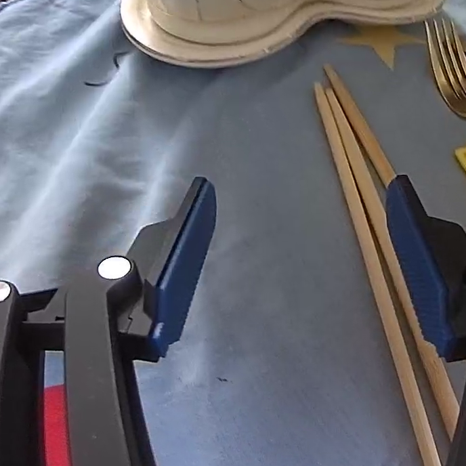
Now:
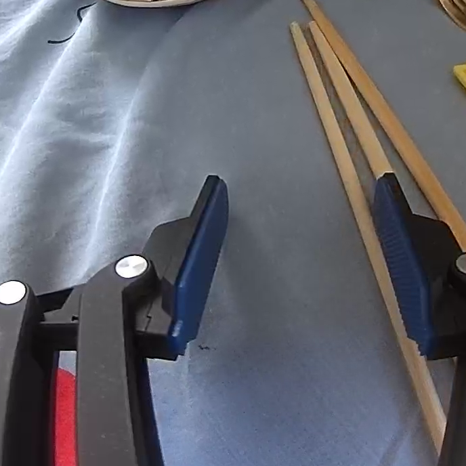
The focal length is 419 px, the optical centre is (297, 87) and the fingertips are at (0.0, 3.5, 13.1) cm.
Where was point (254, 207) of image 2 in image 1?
[272, 258]
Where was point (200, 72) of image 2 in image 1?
[230, 133]
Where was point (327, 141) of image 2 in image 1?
[344, 198]
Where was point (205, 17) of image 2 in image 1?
[238, 80]
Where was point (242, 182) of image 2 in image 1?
[263, 236]
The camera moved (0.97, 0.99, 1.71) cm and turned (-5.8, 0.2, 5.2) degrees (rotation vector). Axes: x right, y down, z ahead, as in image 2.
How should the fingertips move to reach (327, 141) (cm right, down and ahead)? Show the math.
Same point in image 1: (344, 198)
Lens distortion: too large to triangulate
Depth ≈ 14.0 cm
Right of the camera = (x − centre x) × depth ÷ focal length = (327 − 297) × 14.0 ÷ 419 = 1.0 cm
Down from the camera = (y − centre y) × depth ÷ focal length = (141 − 87) × 14.0 ÷ 419 = 1.8 cm
Offset = (right, down, depth) − fingertips = (1.0, 1.8, 14.0) − (0.0, 3.5, 13.1) = (1.0, -1.7, 0.9) cm
If I closed now, would that point be between the fingertips? maybe
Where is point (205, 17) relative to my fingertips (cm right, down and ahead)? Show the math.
Same point in image 1: (238, 80)
Lens distortion: small
With the camera's turn undone = (238, 80) rotated by (5.8, -0.2, -5.2) degrees = (234, 43)
Shift in x = 234 − 205 = 29 px
Pixels from centre = 234 − 297 = -63 px
Depth = (focal length × move right − pixels from centre × move ahead) ÷ shift = (419 × 0.97 − (-63) × 1.71) ÷ 29 = (406.43 − (-107.73)) ÷ 29 = 514.16 ÷ 29 = 17.7 cm
Right of the camera = (x − centre x) × depth ÷ focal length = (205 − 297) × 17.7 ÷ 419 = -3.9 cm
Down from the camera = (y − centre y) × depth ÷ focal length = (17 − 87) × 17.7 ÷ 419 = -3.0 cm
Offset = (right, down, depth) − fingertips = (-3.9, -3.0, 17.7) − (0.0, 3.5, 13.1) = (-3.9, -6.5, 4.6) cm
If I closed now, would that point be between the fingertips? no
